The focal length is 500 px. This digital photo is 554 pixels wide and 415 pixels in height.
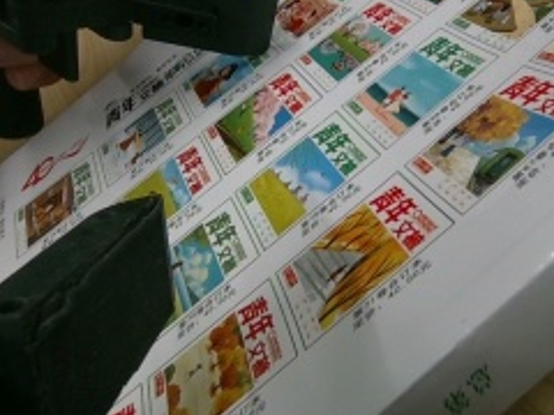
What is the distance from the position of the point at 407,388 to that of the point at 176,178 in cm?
10.3

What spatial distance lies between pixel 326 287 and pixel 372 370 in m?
0.02

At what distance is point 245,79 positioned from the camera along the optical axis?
0.17 m

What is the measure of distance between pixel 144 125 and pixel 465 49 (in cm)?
11.8

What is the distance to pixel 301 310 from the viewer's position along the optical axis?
0.11 metres

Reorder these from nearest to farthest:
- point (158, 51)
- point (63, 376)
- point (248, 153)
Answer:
point (63, 376) → point (248, 153) → point (158, 51)

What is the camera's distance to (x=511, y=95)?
107 mm

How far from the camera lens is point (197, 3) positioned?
0.509 feet

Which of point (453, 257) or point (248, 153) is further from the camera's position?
point (248, 153)

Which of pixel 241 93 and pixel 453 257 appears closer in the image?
pixel 453 257

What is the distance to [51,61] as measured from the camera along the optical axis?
0.649ft

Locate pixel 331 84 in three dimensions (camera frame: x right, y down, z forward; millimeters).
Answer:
(16, -36, 146)

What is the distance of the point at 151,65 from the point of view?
21.0cm

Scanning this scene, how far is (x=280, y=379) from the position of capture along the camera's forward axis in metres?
0.11

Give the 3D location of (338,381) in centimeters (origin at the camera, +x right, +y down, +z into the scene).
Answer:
(1.2, 3.3, 9.7)

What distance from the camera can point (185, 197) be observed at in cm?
15.8

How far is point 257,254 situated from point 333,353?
37 mm

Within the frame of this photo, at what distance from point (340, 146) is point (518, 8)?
0.06 m

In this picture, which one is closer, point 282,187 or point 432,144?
point 432,144

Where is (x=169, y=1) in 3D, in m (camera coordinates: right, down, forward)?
(-0.032, -0.063, 0.156)

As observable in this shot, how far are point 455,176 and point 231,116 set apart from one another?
3.27 inches

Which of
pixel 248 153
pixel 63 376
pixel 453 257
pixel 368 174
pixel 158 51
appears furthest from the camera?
pixel 158 51

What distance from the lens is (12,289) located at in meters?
0.07
